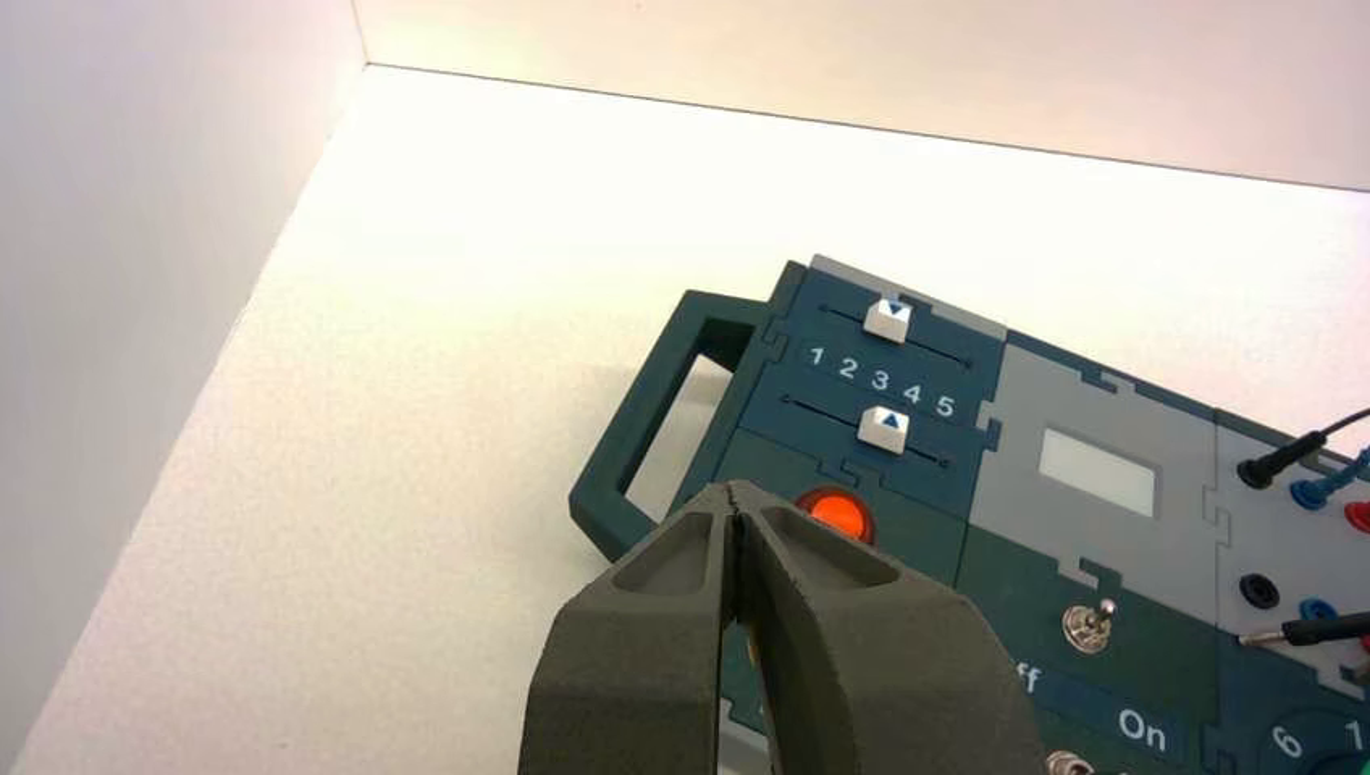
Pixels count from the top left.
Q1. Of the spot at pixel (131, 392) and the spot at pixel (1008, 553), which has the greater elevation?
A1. the spot at pixel (1008, 553)

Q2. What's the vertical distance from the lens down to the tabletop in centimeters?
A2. 33.5 centimeters

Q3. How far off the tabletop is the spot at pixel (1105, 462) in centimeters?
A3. 7.5 centimeters

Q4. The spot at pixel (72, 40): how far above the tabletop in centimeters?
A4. 15.3 centimeters

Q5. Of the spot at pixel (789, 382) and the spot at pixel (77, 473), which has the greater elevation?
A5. the spot at pixel (789, 382)

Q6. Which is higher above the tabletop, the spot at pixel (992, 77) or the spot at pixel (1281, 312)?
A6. the spot at pixel (992, 77)

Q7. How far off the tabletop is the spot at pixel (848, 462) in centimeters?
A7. 7.9 centimeters

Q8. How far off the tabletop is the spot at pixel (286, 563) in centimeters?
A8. 0.0 centimeters

